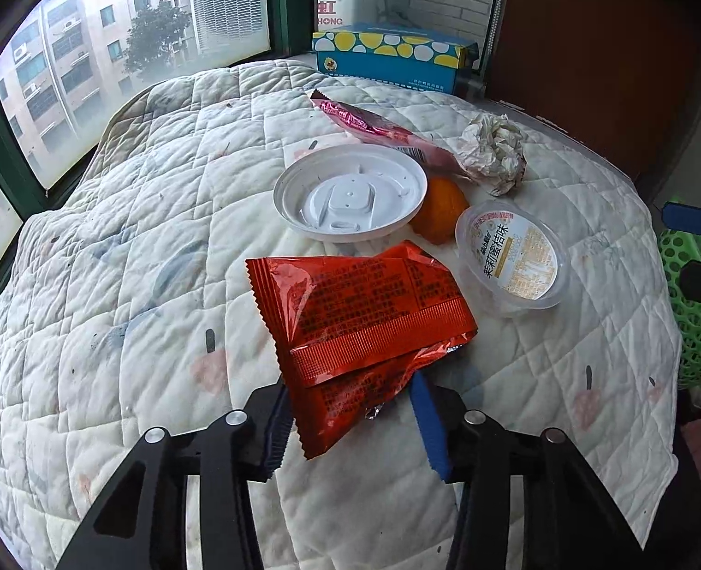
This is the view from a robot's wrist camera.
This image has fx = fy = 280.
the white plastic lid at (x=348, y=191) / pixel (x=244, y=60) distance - 54.4 cm
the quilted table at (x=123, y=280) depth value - 15.5 cm
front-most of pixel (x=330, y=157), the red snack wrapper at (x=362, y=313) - the red snack wrapper at (x=362, y=313)
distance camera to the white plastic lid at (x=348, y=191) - 18.0 cm
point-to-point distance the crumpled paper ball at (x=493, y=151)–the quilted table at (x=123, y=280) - 28.0 cm
